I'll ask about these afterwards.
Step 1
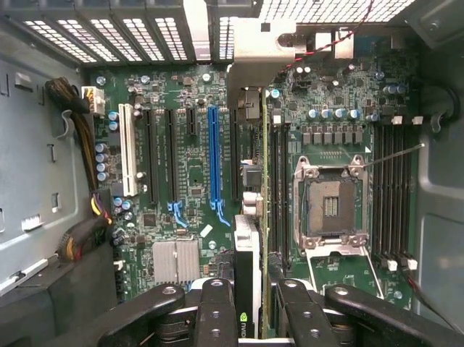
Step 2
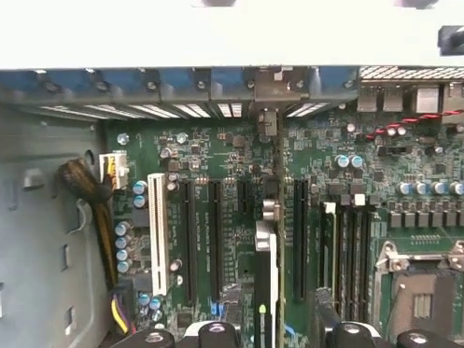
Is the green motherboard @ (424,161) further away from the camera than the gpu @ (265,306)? yep
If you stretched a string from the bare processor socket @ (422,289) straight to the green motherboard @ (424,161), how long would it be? about 9.8 cm
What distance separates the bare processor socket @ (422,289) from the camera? about 26.8 cm
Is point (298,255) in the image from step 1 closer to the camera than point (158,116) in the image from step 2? nope
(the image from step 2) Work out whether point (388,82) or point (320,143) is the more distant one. point (320,143)
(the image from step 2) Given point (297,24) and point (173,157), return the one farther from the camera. point (173,157)
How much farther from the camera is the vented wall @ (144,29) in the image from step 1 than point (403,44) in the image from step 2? 8.0 cm
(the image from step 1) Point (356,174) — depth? about 28.3 cm
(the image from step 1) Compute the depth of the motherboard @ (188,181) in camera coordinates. about 28.4 cm
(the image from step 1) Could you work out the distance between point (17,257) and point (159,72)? about 19.1 cm
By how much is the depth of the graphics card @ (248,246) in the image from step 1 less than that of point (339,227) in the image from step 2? 13.4 cm
